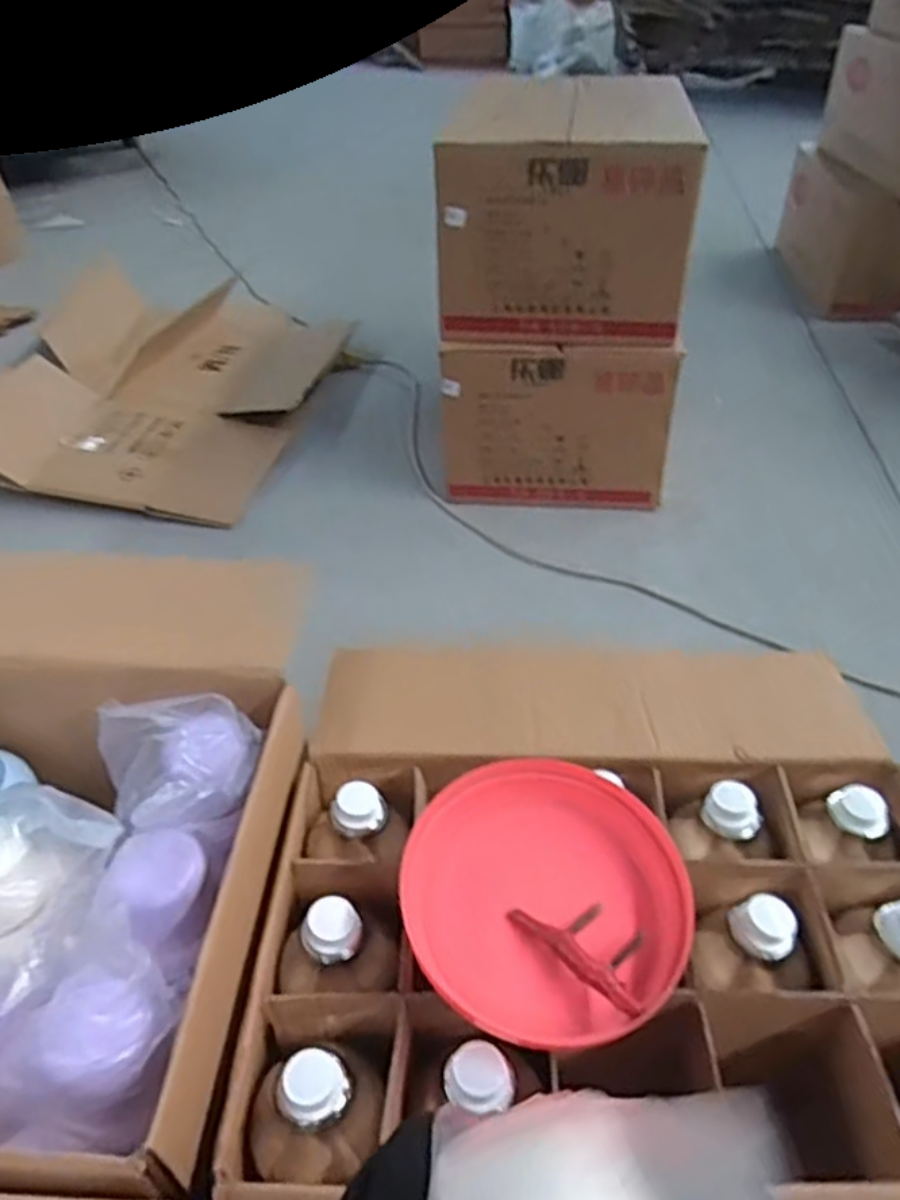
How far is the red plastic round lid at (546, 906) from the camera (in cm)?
68.0
